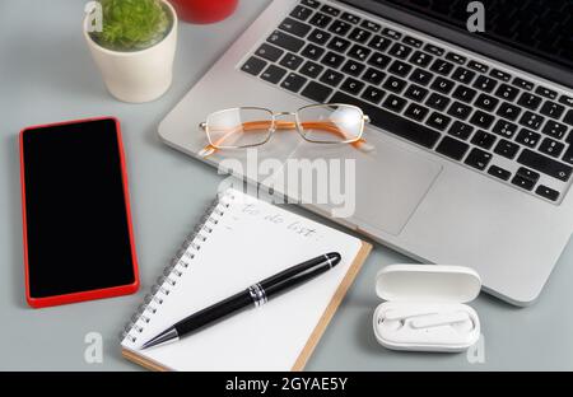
- spatial distance the red phone case at (126, 196) to the eyeglasses at (268, 124): 4.7 in
- the black pen at (248, 298) camera distance: 33.6 in
- the spiral notebook at (233, 269) camera depth: 34.6 in
- the eyeglasses at (268, 124) range from camera: 37.3 in
- the red phone case at (126, 196) range from camera: 35.7 in
- the smartphone at (75, 214) depth estimate: 35.2 in
- depth at the laptop key at (392, 122): 37.4 in
